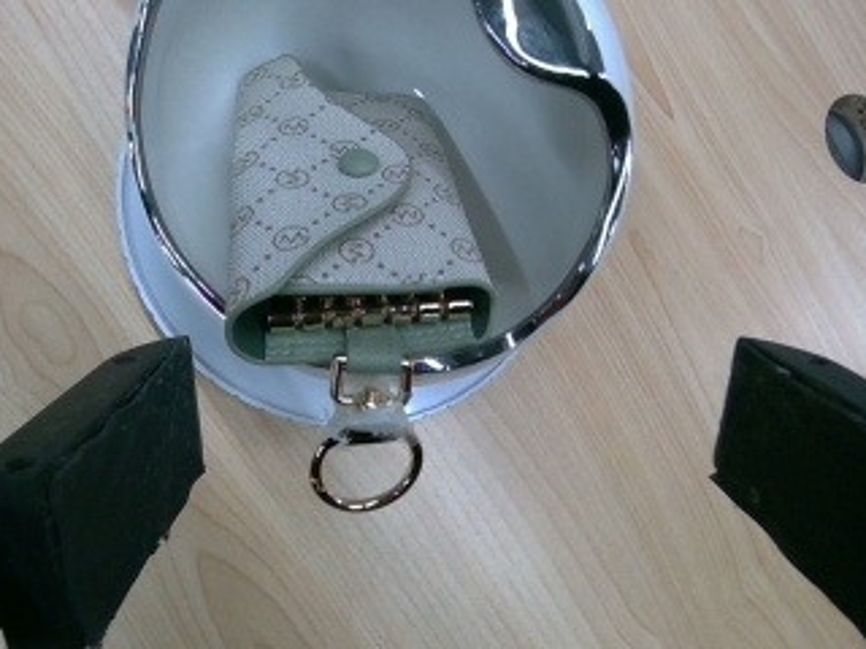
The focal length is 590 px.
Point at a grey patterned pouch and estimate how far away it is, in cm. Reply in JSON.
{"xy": [355, 252], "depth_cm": 13.6}
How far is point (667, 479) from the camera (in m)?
0.260
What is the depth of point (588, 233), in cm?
14.4
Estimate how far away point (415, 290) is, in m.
0.135
